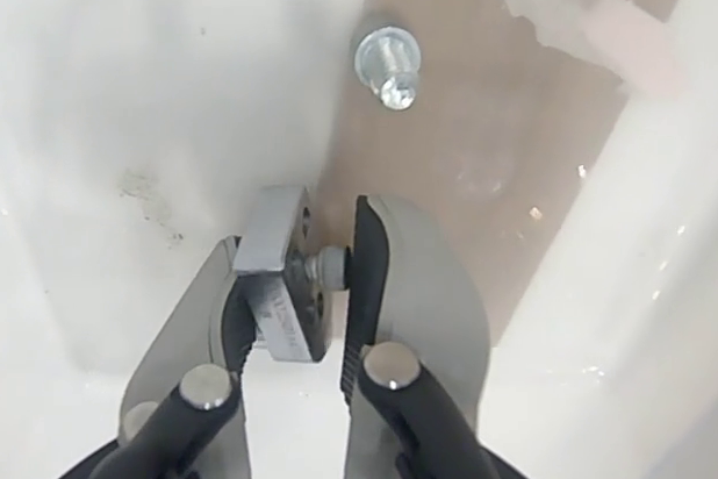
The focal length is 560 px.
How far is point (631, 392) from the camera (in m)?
0.189
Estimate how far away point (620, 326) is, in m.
0.168
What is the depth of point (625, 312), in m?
0.164
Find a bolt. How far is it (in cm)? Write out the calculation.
Position in the image: (388, 55)
Edges: (386, 26), (386, 106)
Size in the image = 106 - 26 = 80 px
True size ≈ 1.4 cm
Depth = focal length × true size / size in the image = 560 × 1.4 / 80 = 9.8 cm
